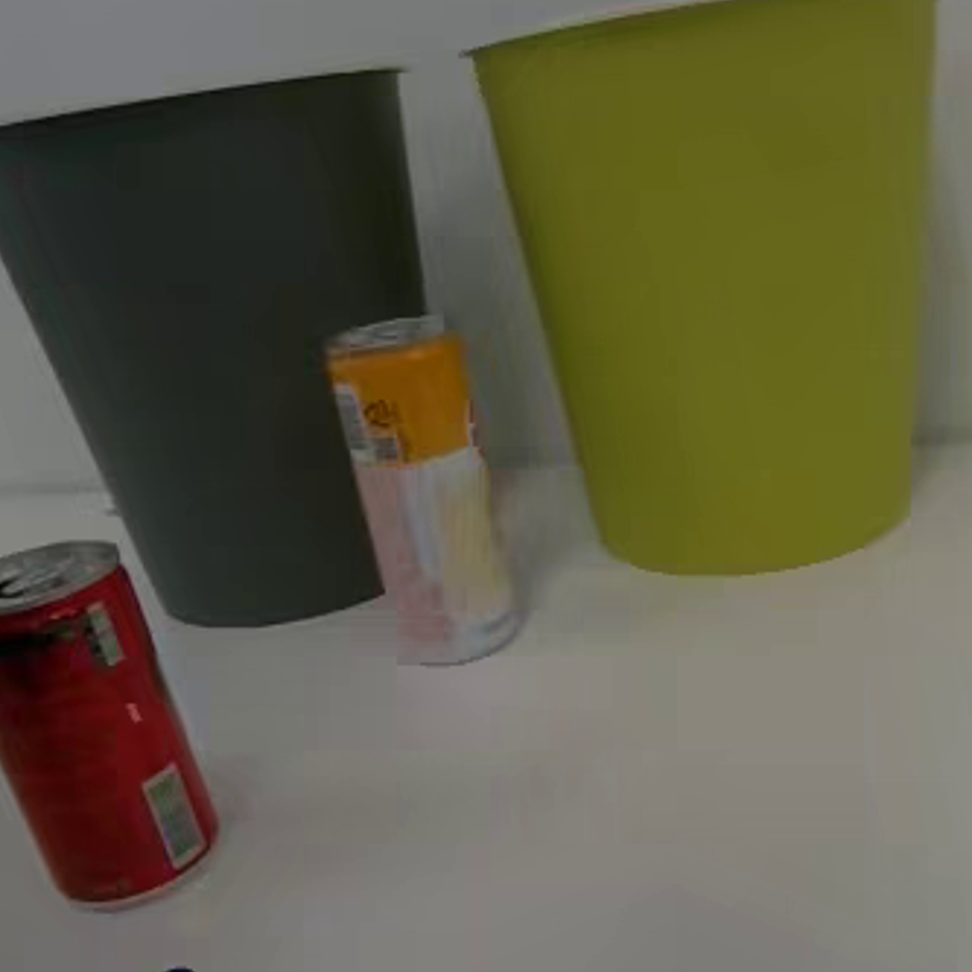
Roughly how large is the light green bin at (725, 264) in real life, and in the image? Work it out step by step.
Actual span ~ 22.4 cm
Edge pixels: (702, 4), (793, 563)
Span in pixels = sqrt((793 - 702)**2 + (563 - 4)**2) = 566 px
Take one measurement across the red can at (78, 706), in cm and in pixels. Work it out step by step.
Actual span ~ 11.0 cm
Edge pixels: (13, 554), (157, 890)
Span in pixels = sqrt((157 - 13)**2 + (890 - 554)**2) = 366 px
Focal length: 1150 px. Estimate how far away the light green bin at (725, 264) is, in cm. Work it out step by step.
Distance from the camera = focal length * actual span / span in pixels = 1150 * 22.4 / 566 = 45.5 cm
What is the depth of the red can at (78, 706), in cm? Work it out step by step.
Distance from the camera = focal length * actual span / span in pixels = 1150 * 11.0 / 366 = 34.6 cm
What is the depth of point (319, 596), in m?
0.539
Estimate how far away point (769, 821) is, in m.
0.348
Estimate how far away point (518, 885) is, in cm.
33.8
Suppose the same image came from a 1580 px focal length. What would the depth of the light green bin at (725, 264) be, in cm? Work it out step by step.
Distance from the camera = focal length * actual span / span in pixels = 1580 * 22.4 / 566 = 62.5 cm
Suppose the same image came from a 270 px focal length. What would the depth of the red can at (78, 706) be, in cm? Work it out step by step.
Distance from the camera = focal length * actual span / span in pixels = 270 * 11.0 / 366 = 8.1 cm
